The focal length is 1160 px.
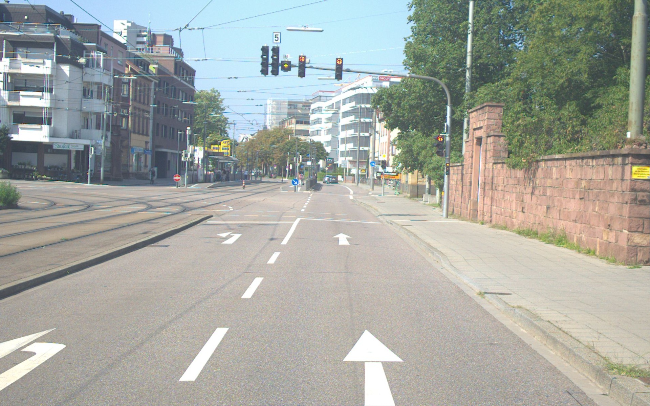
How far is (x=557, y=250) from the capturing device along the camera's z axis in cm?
2303

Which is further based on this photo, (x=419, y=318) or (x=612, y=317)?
(x=419, y=318)

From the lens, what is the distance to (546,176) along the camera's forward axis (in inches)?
1112

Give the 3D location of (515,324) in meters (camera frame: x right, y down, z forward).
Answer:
(2.06, 1.34, 12.42)

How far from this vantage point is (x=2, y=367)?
9.44m

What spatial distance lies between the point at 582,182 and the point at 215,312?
1254 centimetres

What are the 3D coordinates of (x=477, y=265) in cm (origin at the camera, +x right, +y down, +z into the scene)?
(268, 115, 2010)

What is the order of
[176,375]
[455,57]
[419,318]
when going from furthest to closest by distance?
[455,57] > [419,318] > [176,375]

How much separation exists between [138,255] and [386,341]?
12526 mm

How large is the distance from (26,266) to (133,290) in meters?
3.09

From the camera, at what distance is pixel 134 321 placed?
12.5 m

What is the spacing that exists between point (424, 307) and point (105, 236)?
14207 mm

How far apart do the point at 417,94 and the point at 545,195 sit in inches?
1077

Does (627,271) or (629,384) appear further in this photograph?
(627,271)

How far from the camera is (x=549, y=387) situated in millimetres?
8660

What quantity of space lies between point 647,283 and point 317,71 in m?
27.4

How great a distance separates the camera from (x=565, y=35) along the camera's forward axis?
4376 centimetres

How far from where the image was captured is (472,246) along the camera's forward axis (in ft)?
80.3

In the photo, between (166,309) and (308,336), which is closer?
(308,336)

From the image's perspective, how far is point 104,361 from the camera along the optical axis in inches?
381

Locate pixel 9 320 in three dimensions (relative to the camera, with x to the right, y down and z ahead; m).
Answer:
(-3.37, 1.31, 12.51)

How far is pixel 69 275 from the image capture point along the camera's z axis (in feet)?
57.5

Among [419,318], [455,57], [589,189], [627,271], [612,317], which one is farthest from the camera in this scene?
[455,57]
